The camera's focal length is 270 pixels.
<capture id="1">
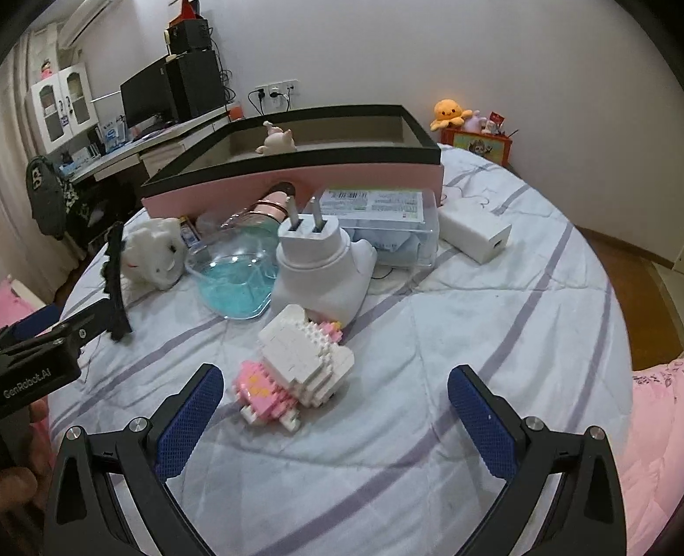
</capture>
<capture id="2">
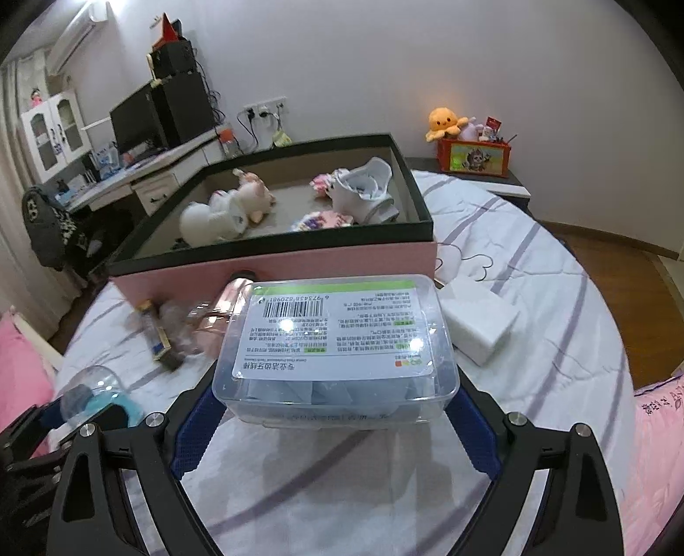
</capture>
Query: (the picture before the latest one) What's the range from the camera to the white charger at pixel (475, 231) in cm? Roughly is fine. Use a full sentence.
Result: Looking through the camera, the white charger at pixel (475, 231) is about 17 cm away.
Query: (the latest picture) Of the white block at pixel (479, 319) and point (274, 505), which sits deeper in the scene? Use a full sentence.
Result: Of the white block at pixel (479, 319) and point (274, 505), the camera is farther from the white block at pixel (479, 319).
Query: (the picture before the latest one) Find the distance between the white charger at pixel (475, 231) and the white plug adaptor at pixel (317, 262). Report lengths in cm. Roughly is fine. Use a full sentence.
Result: A string stretched from the white charger at pixel (475, 231) to the white plug adaptor at pixel (317, 262) would measure 11 cm.
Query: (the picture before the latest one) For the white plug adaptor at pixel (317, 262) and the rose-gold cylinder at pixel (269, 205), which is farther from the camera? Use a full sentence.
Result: Of the white plug adaptor at pixel (317, 262) and the rose-gold cylinder at pixel (269, 205), the camera is farther from the rose-gold cylinder.
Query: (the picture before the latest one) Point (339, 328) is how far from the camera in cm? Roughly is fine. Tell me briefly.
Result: Point (339, 328) is at a depth of 13 cm.
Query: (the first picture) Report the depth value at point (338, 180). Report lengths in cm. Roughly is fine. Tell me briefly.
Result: The camera sees point (338, 180) at a depth of 20 cm.
